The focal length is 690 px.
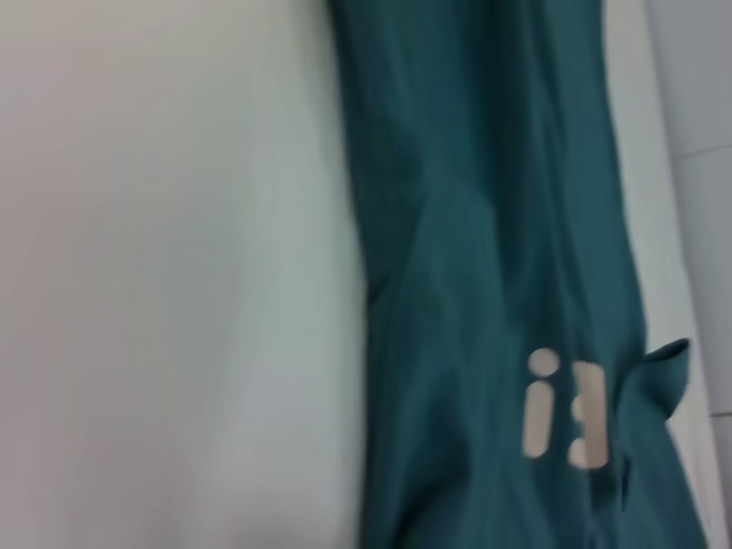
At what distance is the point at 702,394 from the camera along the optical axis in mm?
880

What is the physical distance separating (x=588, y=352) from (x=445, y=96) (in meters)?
0.15

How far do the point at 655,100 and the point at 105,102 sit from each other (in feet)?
3.48

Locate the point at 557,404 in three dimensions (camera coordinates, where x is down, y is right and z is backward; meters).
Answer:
(0.060, 0.096, -0.337)

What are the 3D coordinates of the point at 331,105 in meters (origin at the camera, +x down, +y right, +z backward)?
(-0.059, -0.009, -0.237)

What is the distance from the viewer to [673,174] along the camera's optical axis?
1.06m

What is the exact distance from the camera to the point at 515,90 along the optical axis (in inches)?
14.04

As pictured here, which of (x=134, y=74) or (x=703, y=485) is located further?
(x=703, y=485)

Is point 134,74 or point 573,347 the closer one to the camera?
point 134,74

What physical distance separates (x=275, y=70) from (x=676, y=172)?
0.99m

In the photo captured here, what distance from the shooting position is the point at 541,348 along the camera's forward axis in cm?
34.1

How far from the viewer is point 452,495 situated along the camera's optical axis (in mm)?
218

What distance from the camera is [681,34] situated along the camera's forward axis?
1.12 m

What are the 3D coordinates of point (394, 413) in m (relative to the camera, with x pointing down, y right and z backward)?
(0.042, 0.011, -0.216)

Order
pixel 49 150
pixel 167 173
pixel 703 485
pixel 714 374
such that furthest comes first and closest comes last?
pixel 714 374
pixel 703 485
pixel 167 173
pixel 49 150

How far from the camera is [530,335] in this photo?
33.9 centimetres

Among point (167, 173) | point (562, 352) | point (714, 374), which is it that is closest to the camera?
point (167, 173)

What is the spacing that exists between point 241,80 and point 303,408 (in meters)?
0.09

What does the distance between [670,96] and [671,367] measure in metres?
0.73

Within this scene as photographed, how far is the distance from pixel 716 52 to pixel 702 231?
0.29m

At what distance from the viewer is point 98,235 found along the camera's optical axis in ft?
0.48

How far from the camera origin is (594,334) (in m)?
0.37
